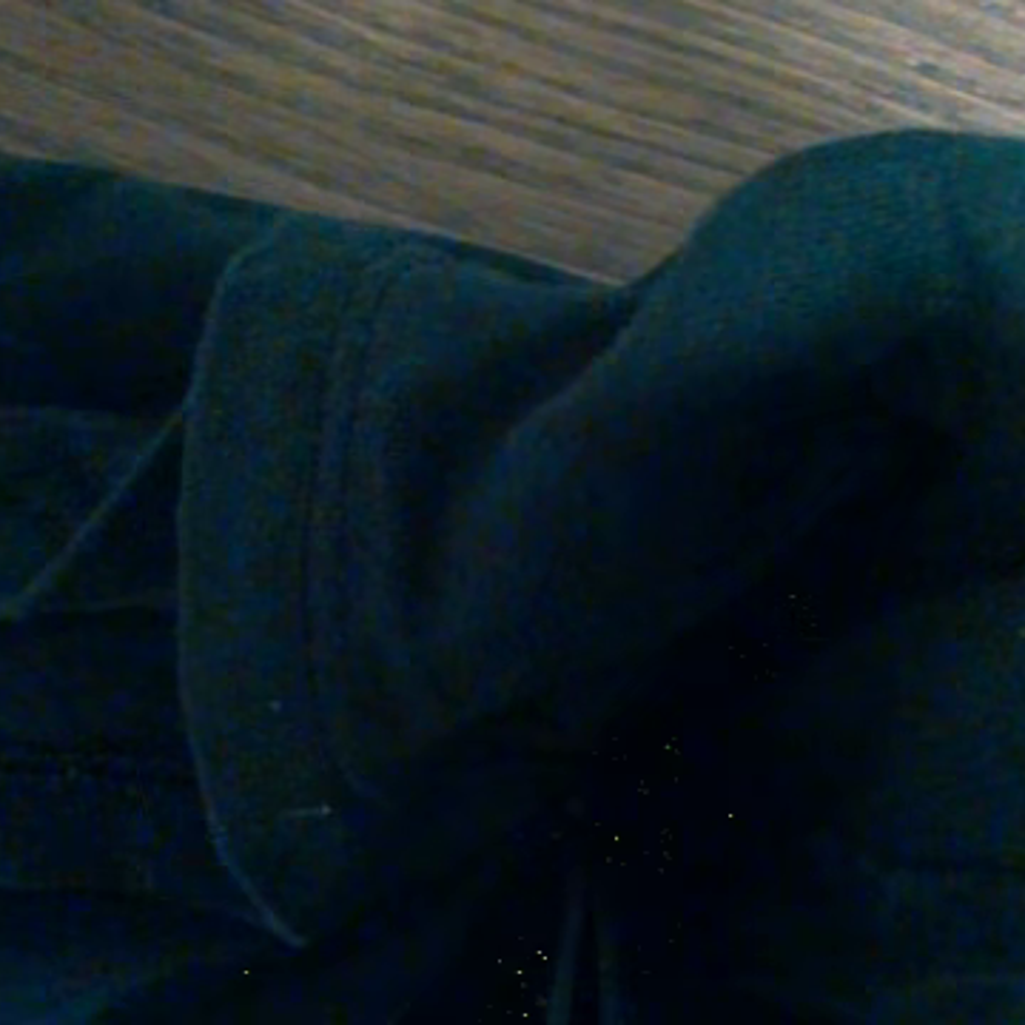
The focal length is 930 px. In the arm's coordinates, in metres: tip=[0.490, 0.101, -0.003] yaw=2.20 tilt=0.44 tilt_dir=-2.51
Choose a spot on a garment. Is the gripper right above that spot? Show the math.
Garment: at (297, 559)
Where the gripper would land: (582, 844)
Offset right in the picture: about -0.028 m
Offset up in the picture: about 0.029 m
Picture right, in the arm's axes = (cos(yaw), sin(yaw)) = (cos(2.20), sin(2.20)) = (-0.589, 0.808)
Picture up, in the arm's axes = (-sin(yaw), cos(yaw)) = (-0.808, -0.589)
Move = offset right * picture right + offset up * picture up = -0.028 * (-0.589, 0.808) + 0.029 * (-0.808, -0.589) = (-0.007, -0.040) m
Goal = tip + move = (0.490, 0.101) + (-0.007, -0.040) = (0.483, 0.061) m
Length of the move = sqrt((-0.007)^2 + (-0.040)^2) = 0.041 m
Lined up (within 0.02 m)? 0.041 >= 0.02, so no
